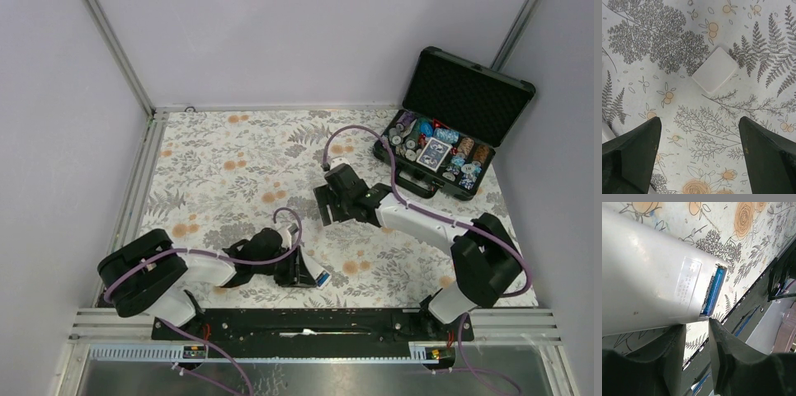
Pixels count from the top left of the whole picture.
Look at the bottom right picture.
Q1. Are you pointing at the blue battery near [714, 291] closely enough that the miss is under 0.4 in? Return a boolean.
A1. false

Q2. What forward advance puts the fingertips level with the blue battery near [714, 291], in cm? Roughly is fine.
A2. 2 cm

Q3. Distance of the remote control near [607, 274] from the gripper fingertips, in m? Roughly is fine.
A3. 0.09 m

